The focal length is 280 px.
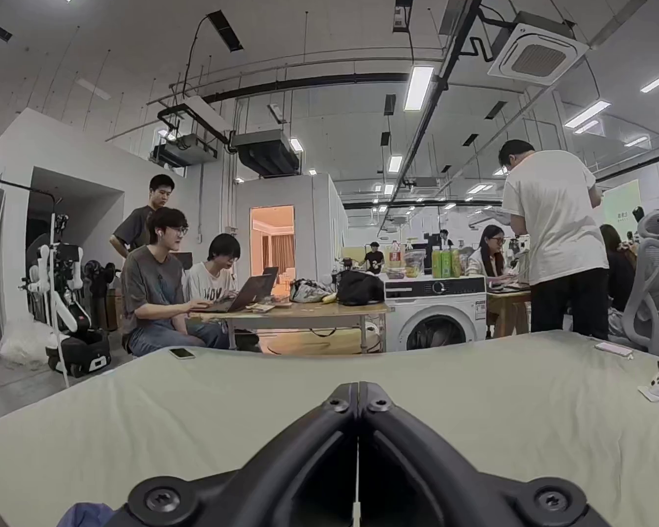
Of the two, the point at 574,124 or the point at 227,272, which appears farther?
the point at 574,124

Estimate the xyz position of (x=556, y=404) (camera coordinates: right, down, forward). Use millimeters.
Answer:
(550, 353, 478)

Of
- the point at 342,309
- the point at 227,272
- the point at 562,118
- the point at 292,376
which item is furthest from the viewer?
the point at 562,118

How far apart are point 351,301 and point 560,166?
132.8 centimetres

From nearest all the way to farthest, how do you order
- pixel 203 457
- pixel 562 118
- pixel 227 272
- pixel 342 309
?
pixel 203 457 < pixel 342 309 < pixel 227 272 < pixel 562 118

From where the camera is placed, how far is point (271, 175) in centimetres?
648.7

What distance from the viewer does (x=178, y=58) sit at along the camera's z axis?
165.35 inches

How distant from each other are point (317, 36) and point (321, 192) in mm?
3498

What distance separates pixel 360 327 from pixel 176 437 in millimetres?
1126

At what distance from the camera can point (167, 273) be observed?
1.544 m

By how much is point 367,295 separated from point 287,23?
5080mm

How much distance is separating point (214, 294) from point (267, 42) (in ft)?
16.310

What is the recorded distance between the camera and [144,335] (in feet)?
4.298

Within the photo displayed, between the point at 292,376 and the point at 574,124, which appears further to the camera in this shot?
the point at 574,124

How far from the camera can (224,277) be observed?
80.85 inches

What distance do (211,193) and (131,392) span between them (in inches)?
238.21

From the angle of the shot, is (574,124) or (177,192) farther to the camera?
(177,192)

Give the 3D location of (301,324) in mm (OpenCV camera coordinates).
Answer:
(-147, 315, 1428)

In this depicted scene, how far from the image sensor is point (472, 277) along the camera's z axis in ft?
4.604

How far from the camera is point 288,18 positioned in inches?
143.17

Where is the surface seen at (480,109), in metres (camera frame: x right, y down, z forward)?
(4.158, -4.379, 6.353)

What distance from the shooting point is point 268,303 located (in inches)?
58.74

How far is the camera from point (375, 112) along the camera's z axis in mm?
6924
